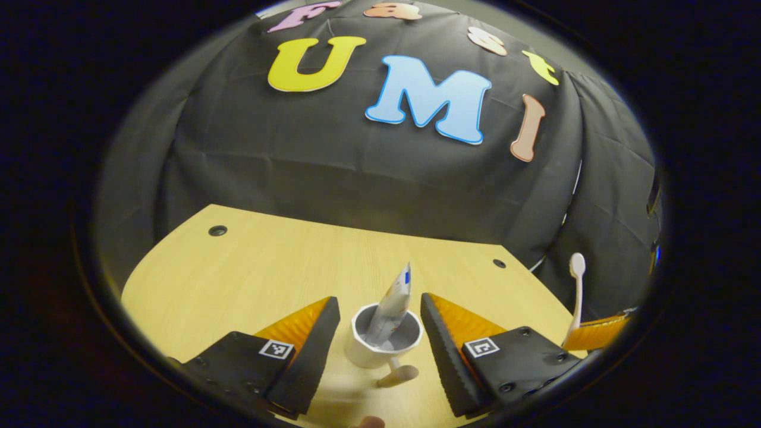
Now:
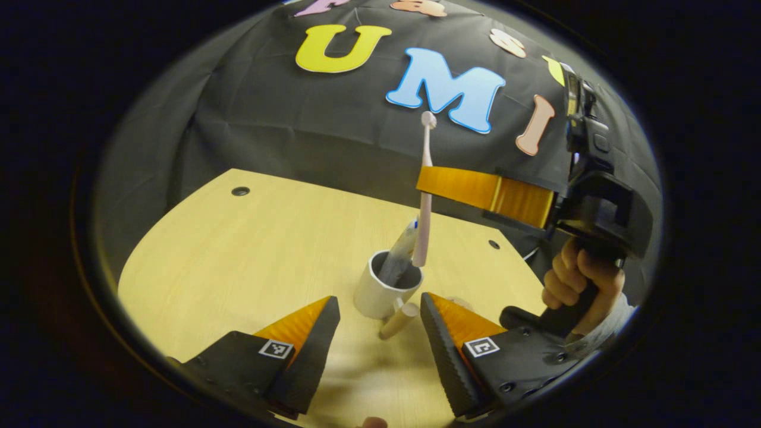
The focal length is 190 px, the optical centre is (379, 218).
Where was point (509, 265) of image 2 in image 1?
[518, 283]
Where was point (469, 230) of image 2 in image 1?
[470, 251]
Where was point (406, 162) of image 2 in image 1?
[393, 186]
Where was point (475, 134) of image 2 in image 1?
[467, 146]
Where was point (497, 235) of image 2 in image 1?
[502, 253]
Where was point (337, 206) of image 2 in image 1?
[322, 242]
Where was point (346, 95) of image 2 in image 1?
[321, 116]
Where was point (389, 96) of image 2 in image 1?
[368, 113]
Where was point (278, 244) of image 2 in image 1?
[256, 293]
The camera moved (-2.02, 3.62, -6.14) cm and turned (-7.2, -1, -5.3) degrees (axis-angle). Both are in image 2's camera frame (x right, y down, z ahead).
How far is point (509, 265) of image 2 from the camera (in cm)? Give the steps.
In image 1: (518, 283)
Lens distortion: too large to triangulate
Depth by eye: about 55.0 cm
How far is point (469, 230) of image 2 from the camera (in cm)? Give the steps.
In image 1: (470, 251)
Lens distortion: too large to triangulate
Depth by eye: about 69.3 cm
